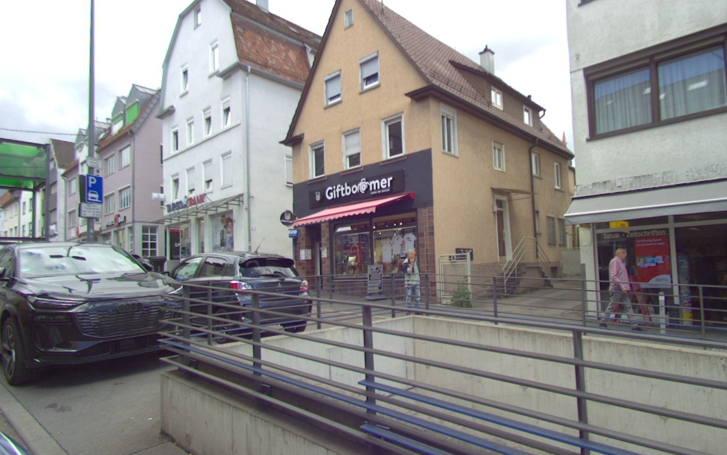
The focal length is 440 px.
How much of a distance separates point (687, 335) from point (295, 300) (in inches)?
297

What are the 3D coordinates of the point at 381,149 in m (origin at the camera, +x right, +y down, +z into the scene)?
(0.66, -2.65, 15.79)

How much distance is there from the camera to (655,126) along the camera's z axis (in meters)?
10.00

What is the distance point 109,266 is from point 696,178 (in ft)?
36.0

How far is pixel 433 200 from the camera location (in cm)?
1405

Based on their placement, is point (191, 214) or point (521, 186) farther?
point (191, 214)

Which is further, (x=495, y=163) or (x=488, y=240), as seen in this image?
(x=495, y=163)

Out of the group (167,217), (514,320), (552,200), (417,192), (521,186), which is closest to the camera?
(514,320)

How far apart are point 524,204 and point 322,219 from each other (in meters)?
9.28

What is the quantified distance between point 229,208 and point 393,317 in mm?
13872

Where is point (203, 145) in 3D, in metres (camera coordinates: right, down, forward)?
(-8.83, -4.39, 25.08)

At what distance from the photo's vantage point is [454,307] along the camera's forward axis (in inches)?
528

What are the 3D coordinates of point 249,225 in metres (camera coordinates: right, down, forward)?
(-5.48, -0.10, 21.75)

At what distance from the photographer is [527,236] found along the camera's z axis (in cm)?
1892

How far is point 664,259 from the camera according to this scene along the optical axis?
993 centimetres

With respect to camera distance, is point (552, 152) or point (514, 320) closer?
point (514, 320)

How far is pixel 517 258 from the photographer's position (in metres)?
17.9

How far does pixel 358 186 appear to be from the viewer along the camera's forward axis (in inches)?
638

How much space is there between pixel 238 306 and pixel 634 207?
7.63 metres

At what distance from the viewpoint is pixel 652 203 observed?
8.52 m

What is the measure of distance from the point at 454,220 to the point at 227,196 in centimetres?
1291

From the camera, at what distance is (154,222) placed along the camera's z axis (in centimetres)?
2773

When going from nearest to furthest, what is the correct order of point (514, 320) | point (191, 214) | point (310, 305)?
point (310, 305) → point (514, 320) → point (191, 214)
